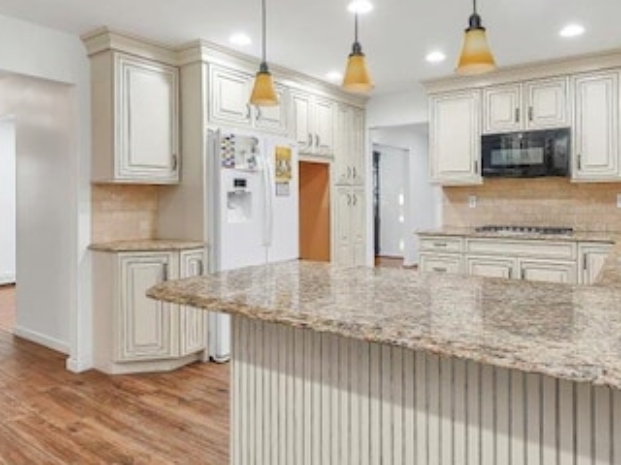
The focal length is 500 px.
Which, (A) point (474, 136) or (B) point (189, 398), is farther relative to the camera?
(A) point (474, 136)

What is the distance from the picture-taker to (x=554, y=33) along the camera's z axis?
11.6 ft

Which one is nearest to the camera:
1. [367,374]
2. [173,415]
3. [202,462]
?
[367,374]

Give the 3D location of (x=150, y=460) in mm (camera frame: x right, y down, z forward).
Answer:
(-770, 1110, 2541)

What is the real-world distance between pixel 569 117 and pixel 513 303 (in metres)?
3.37

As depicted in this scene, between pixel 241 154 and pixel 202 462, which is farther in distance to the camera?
pixel 241 154

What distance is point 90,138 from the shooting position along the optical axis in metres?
3.88

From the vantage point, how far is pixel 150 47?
3876 millimetres

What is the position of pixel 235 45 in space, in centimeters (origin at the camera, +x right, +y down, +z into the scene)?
(-57, -148, 395)

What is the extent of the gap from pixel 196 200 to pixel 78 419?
1714 mm

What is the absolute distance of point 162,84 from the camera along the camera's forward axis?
3.99 m

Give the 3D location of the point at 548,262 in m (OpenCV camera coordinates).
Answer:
(1.91, 0.24, 3.88)

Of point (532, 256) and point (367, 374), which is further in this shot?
point (532, 256)

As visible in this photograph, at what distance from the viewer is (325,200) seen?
5.32m

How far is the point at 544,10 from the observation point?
3.10m

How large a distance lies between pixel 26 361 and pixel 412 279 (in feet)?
11.8

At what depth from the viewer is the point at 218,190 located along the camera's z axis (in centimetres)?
387

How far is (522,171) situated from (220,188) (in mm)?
2602

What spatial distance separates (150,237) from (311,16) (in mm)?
2275

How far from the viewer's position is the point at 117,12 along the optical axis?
10.9ft

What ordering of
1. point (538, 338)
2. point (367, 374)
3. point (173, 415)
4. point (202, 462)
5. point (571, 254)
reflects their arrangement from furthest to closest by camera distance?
1. point (571, 254)
2. point (173, 415)
3. point (202, 462)
4. point (367, 374)
5. point (538, 338)

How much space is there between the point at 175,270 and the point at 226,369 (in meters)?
0.85

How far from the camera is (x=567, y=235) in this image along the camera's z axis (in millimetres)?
3876
